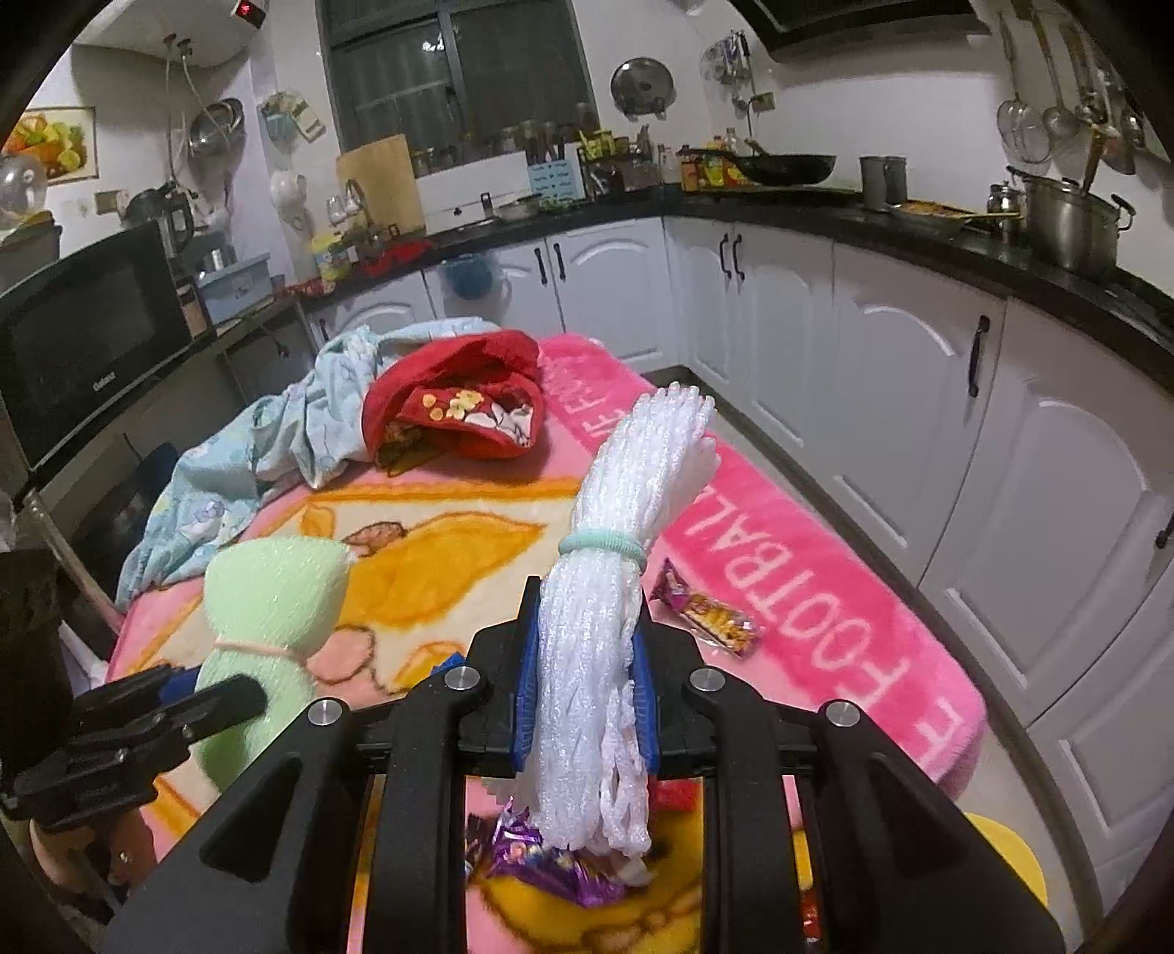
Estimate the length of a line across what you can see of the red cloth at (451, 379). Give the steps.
Actual size ~ 12.6 cm
Edge pixels: (450, 338), (454, 451)
Size in pixels = sqrt((454 - 450)**2 + (451 - 338)**2) = 113 px
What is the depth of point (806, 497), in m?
1.103
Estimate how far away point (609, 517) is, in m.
0.119
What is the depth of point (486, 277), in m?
1.304
